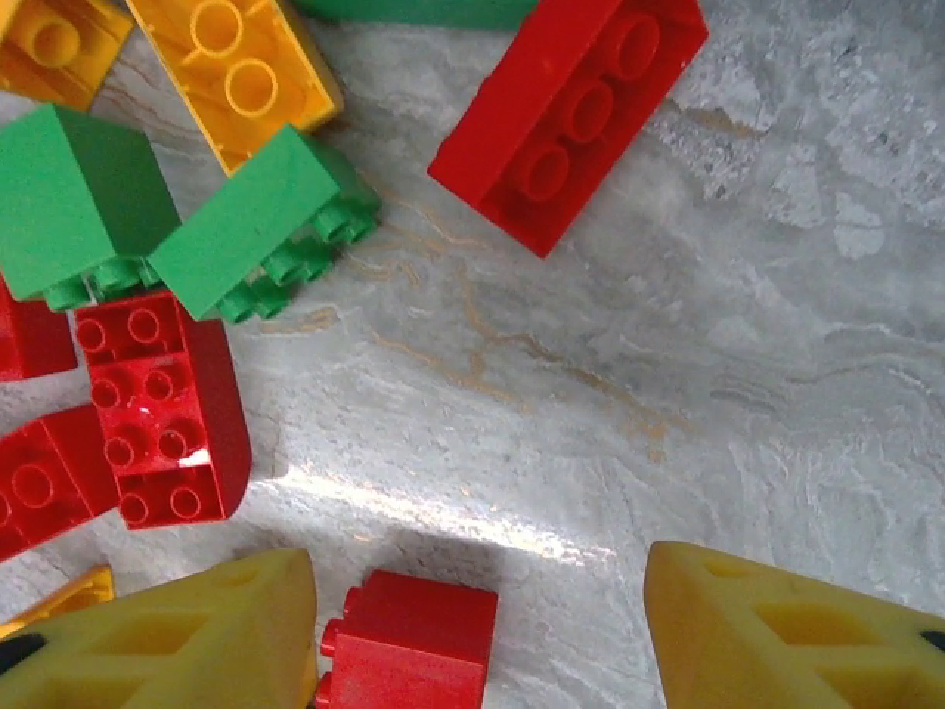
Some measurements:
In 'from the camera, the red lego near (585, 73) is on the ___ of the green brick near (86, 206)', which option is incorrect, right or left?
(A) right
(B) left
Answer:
(B)
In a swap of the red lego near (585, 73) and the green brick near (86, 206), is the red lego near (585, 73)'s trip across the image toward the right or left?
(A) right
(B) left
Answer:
(B)
